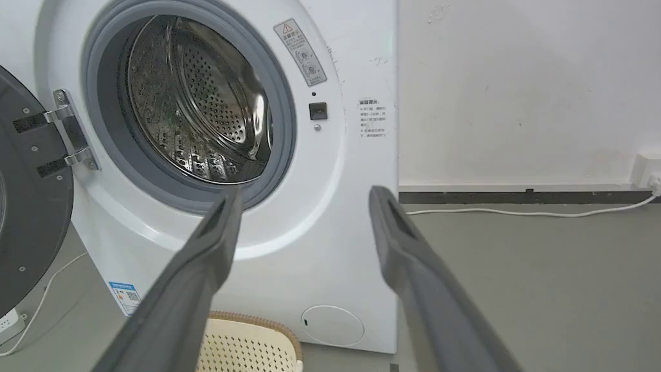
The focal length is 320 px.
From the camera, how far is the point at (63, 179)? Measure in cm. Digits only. 45.4
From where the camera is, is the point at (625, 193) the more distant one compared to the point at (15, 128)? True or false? True.
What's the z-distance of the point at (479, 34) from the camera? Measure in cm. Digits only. 77.8
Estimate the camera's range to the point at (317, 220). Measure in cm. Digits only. 45.9
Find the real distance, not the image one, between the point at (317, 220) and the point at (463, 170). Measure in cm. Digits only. 64.3
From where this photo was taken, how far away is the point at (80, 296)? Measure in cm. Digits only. 80.0
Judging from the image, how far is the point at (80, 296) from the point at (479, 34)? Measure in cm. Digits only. 124.6
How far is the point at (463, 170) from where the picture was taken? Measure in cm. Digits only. 95.2
